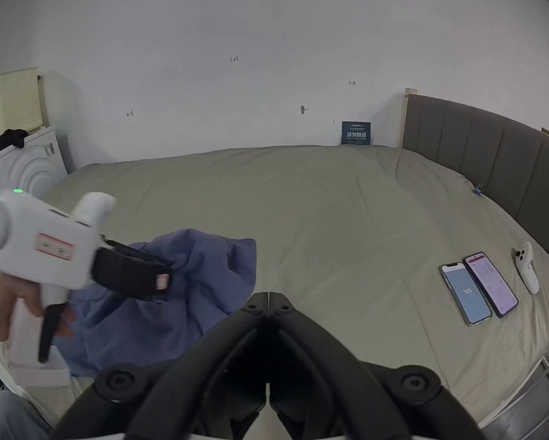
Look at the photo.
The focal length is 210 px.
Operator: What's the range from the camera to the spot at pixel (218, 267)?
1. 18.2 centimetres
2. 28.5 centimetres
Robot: 2.
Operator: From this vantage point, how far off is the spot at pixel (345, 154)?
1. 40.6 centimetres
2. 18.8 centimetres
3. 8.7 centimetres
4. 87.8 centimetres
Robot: 4.
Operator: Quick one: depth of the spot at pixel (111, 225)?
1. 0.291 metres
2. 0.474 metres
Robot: 2.
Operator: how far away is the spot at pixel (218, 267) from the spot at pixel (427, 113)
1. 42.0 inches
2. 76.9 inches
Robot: 1.
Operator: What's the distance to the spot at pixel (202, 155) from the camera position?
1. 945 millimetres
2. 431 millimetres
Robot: 1.
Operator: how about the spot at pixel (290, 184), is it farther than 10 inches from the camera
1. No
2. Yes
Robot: 2.
